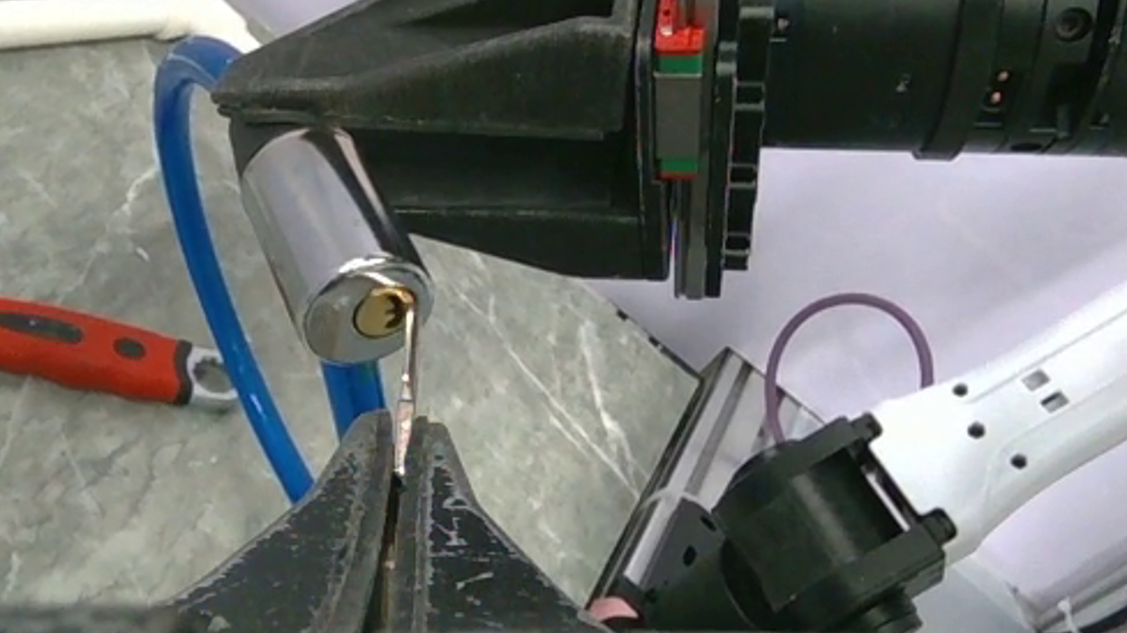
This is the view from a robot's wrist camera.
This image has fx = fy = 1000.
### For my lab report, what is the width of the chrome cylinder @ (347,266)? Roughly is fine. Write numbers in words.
two centimetres

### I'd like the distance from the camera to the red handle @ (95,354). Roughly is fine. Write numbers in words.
forty-two centimetres

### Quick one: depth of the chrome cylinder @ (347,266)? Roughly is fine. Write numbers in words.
sixteen centimetres

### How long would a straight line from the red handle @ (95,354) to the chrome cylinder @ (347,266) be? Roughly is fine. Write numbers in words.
twenty-nine centimetres

